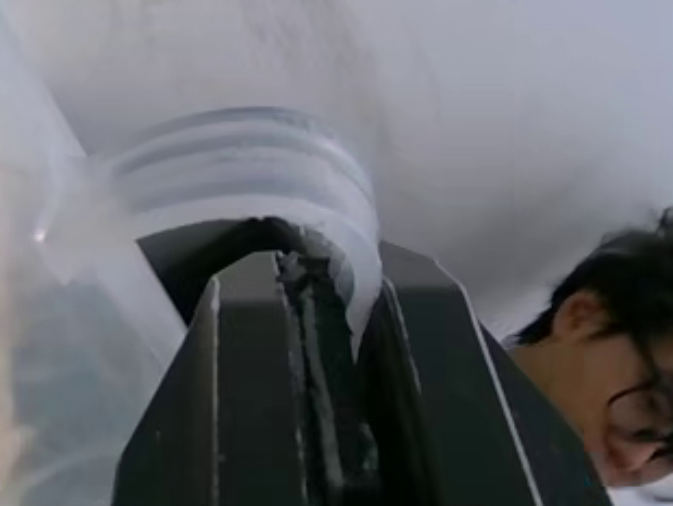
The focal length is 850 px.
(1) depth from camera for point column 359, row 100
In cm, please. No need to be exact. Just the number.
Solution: 76
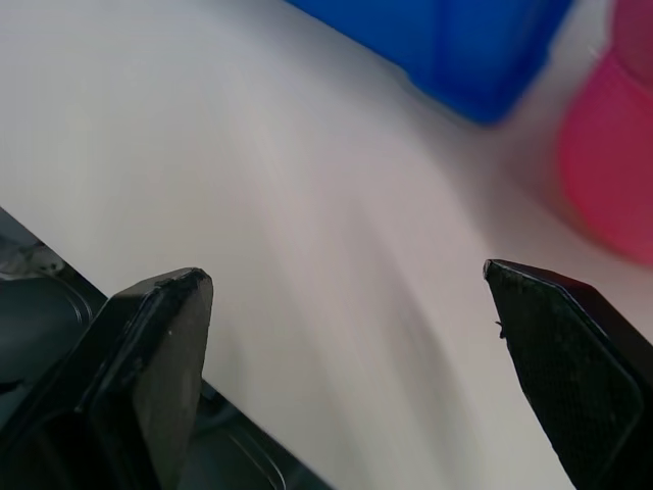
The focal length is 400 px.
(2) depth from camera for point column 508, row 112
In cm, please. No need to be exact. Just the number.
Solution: 17
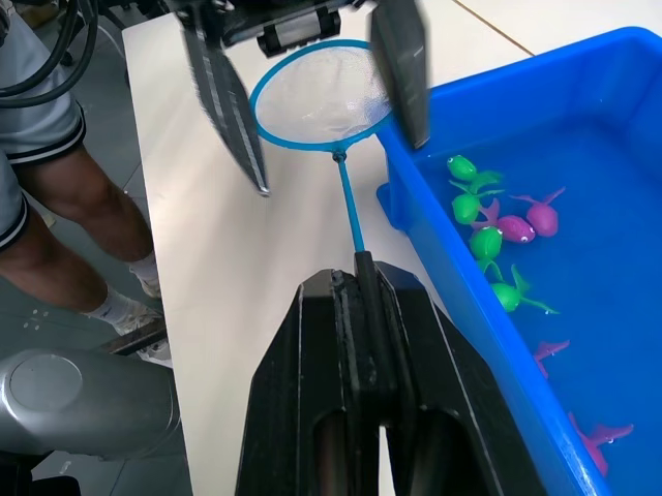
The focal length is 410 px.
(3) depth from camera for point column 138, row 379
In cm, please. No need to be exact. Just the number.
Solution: 39
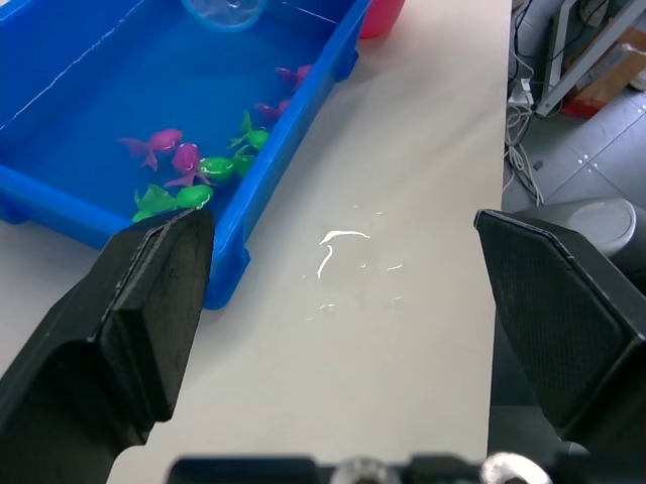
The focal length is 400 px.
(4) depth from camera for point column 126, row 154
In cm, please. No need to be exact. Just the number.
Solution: 27
